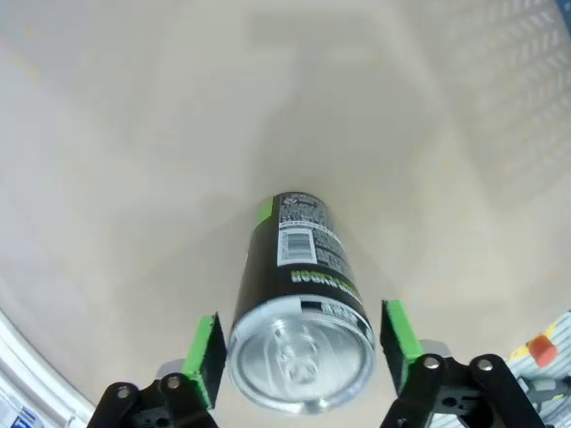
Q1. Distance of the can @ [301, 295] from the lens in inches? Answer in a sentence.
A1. Relative to the camera, the can @ [301, 295] sits at a depth of 4.6 inches.

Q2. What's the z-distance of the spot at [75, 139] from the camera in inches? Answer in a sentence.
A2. From the viewpoint of this photo, the spot at [75, 139] is 8.8 inches away.

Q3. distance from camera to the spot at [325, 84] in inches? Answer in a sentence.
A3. Measured from the camera, the spot at [325, 84] is 8.4 inches away.

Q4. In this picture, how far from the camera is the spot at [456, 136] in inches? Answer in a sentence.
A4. The spot at [456, 136] is at a depth of 8.8 inches.

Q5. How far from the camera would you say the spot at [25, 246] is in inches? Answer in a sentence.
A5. The spot at [25, 246] sits 9.9 inches from the camera.

